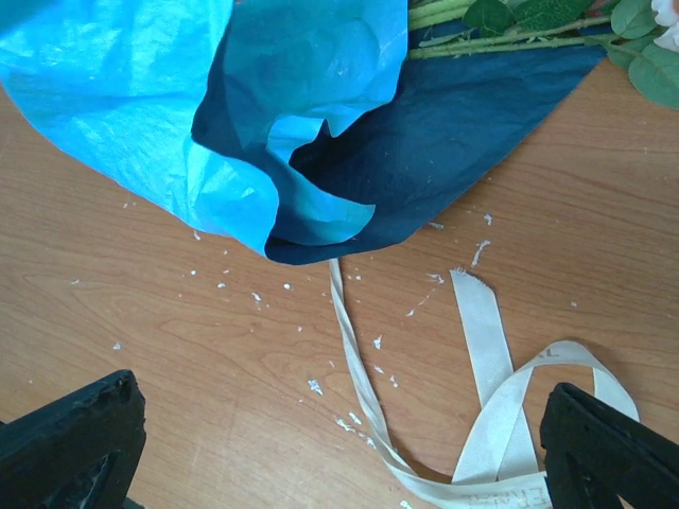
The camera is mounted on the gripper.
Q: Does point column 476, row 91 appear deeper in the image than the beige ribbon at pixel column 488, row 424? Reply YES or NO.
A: YES
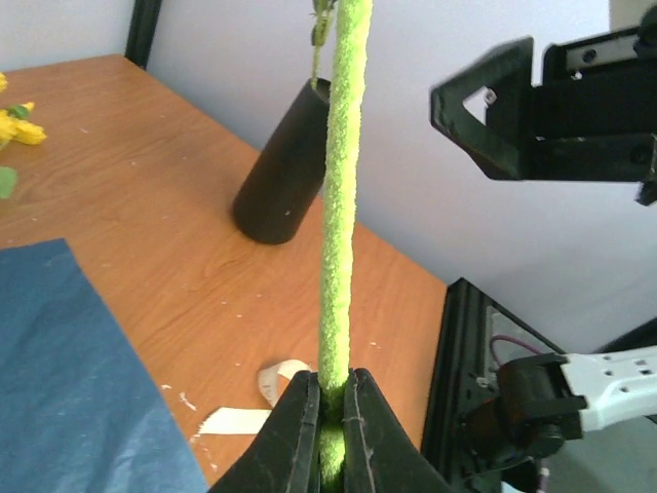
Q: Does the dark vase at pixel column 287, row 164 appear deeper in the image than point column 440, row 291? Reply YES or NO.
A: NO
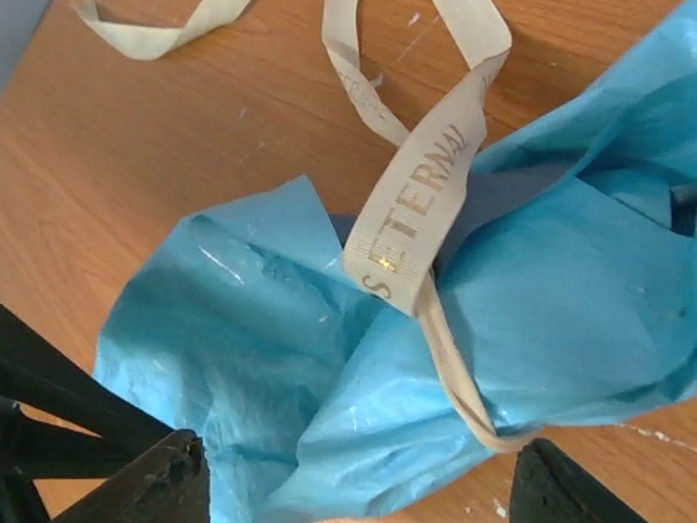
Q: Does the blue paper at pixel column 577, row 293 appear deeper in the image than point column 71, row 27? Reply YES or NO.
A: NO
